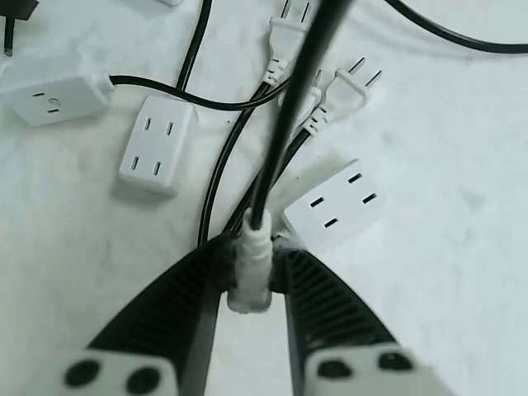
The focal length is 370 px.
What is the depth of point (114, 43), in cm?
23.3
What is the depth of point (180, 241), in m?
0.20
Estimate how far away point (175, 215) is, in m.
0.20
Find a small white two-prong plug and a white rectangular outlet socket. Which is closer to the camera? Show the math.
Small white two-prong plug: at (347, 94), depth ≈ 20.5 cm
White rectangular outlet socket: at (347, 201), depth ≈ 17.7 cm
Comparison: 17.7 < 20.5
Answer: white rectangular outlet socket
